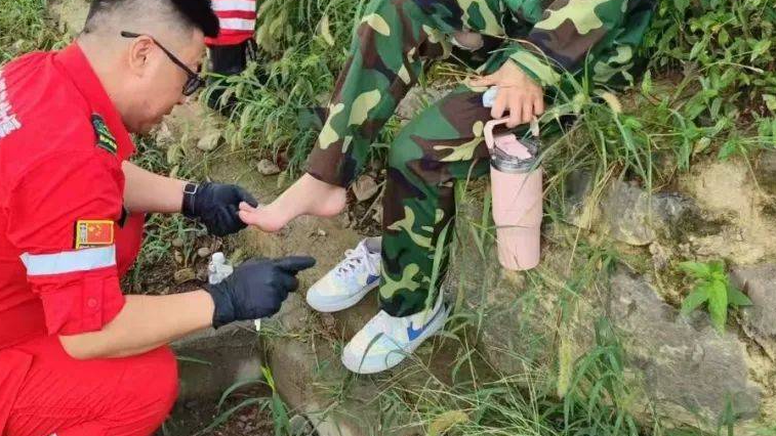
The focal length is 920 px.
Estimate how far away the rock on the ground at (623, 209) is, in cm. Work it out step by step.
Opposite edges: (566, 191), (696, 225)
Physical span ≈ 30.0 cm
Span in the image = √((696 - 566)² + (225 - 191)²) = 134 px
Depth = focal length × physical span / span in the image = 920 × 30.0 / 134 = 206.0 cm
